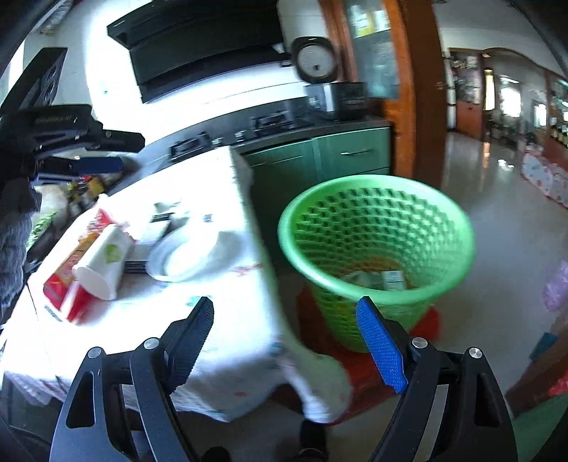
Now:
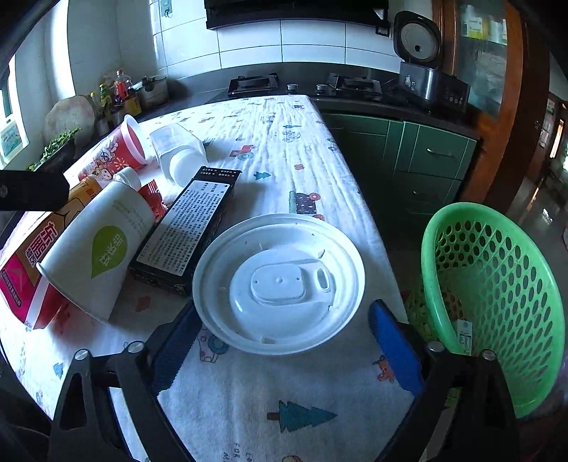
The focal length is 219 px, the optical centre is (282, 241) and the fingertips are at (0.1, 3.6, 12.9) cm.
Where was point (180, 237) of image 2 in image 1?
[146, 247]
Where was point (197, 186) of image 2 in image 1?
[152, 225]
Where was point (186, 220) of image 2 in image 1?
[148, 240]
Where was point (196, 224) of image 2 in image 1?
[153, 240]
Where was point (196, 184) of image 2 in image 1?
[151, 224]
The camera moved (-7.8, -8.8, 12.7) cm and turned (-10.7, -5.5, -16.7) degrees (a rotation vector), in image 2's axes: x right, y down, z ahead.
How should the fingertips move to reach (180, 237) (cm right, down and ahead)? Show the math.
In image 1: (146, 247)
Lens distortion: too large to triangulate
Depth ≈ 13.6 cm
Right of the camera ≈ -6.9 cm
Down from the camera ≈ -0.3 cm
From the fingertips = (right, down, depth) − fingertips = (-6.9, -0.3, 13.6) − (0.1, 3.6, 12.9) = (-7.0, -3.9, 0.7) cm
Between the fingers? no
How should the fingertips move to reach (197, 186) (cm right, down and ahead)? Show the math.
In image 1: (152, 225)
Lens distortion: too large to triangulate
Depth ≈ 17.6 cm
Right of the camera ≈ -7.4 cm
Down from the camera ≈ -4.9 cm
From the fingertips = (right, down, depth) − fingertips = (-7.4, -4.9, 17.6) − (0.1, 3.6, 12.9) = (-7.5, -8.5, 4.7) cm
Between the fingers? no
